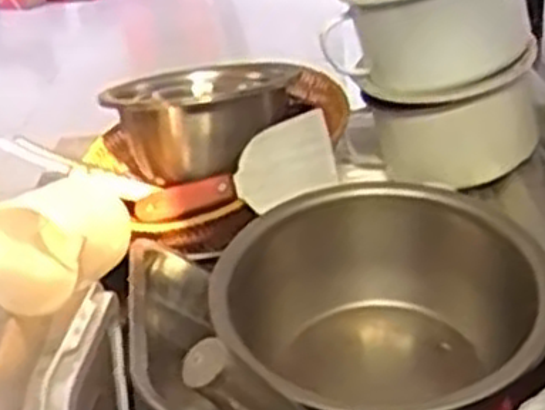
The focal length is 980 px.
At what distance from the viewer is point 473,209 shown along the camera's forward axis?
0.80m

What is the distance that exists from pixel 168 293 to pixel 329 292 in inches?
6.45

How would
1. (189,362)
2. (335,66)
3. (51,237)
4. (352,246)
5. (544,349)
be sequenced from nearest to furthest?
1. (189,362)
2. (544,349)
3. (352,246)
4. (51,237)
5. (335,66)

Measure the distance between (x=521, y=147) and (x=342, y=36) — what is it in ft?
0.67

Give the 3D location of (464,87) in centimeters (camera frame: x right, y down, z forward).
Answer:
(17.5, -10.6, 91.0)

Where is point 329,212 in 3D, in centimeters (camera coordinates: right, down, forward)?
(4.5, 0.7, 79.0)

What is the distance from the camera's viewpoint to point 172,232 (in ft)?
2.85

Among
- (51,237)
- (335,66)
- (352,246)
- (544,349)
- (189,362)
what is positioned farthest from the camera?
(335,66)

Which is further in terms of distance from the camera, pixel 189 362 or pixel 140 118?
pixel 140 118

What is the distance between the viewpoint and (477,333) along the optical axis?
31.61 inches

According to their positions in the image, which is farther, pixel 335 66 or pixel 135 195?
pixel 335 66

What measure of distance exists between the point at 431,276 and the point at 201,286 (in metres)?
0.21

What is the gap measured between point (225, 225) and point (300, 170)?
0.09 m

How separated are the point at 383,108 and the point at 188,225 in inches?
9.35

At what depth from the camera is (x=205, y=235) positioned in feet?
3.00

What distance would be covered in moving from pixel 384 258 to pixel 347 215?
0.150 feet

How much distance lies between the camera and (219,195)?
2.938 ft

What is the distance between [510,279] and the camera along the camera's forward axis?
2.532ft

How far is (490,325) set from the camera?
0.79 m

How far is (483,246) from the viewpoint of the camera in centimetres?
79.3

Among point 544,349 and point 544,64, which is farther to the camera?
point 544,64

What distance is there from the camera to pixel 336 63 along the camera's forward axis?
100.2 cm

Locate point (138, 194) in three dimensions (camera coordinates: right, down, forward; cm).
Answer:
(-12.4, -1.0, 91.4)
